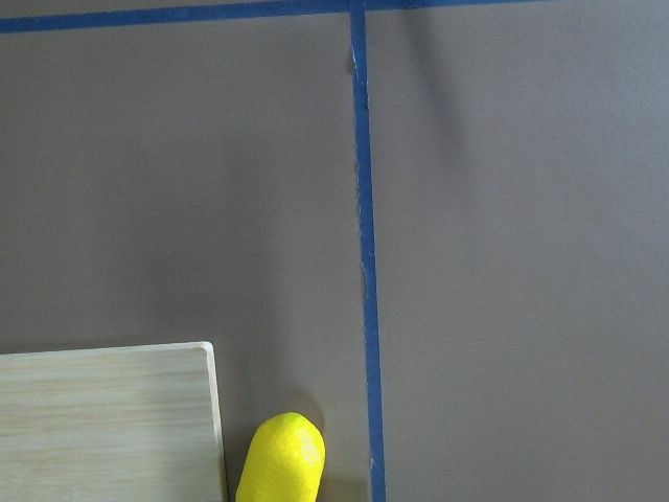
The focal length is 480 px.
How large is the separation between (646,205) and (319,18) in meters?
0.265

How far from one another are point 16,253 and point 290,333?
207 mm

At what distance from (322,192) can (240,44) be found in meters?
0.118

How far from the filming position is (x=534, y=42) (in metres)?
0.334

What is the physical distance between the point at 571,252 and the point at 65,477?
1.303 feet

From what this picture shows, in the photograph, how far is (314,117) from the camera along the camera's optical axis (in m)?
0.339

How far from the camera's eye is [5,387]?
1.121 feet

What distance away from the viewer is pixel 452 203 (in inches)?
13.48

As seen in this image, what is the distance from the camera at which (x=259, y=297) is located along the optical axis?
349mm

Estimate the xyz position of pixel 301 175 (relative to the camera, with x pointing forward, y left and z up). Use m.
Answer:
(0.342, 0.024, 0.053)

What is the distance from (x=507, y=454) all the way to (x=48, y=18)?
45.3 centimetres

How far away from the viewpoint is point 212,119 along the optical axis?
341 millimetres

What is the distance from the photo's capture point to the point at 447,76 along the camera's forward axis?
1.103ft

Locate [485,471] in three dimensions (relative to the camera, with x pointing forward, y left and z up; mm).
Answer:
(355, -110, -163)

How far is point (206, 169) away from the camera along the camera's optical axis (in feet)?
1.127

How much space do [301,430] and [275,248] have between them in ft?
0.412

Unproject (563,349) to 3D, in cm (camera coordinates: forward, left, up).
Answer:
(34.9, -16.5, -7.2)

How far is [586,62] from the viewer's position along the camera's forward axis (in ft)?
1.097
